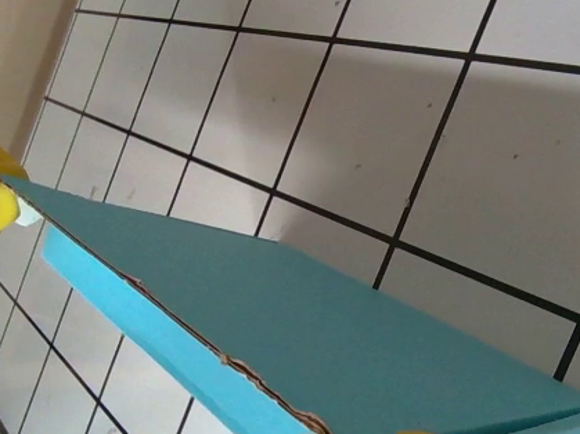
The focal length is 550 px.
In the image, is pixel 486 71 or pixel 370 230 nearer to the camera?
pixel 486 71

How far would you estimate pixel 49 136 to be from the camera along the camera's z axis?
0.61 m

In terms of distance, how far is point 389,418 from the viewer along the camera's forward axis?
0.365ft

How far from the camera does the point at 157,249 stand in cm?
19.5

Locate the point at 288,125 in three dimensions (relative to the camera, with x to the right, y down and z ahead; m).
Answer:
(0.000, -0.058, 0.353)

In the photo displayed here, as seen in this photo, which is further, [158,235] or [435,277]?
[435,277]

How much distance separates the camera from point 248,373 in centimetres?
11.7

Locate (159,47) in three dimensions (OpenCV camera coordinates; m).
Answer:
(-0.109, -0.143, 0.490)

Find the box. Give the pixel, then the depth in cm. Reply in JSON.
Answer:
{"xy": [320, 325], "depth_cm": 17.3}

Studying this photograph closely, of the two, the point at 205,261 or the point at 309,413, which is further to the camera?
the point at 205,261

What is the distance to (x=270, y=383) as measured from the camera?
0.371 feet

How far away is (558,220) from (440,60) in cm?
11.0

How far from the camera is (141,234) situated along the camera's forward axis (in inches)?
8.21

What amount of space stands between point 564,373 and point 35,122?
60.9cm

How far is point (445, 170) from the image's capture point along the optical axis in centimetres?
26.5

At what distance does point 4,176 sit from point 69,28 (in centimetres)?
47.0

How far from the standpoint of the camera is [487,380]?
0.559 feet

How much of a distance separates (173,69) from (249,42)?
0.09 metres
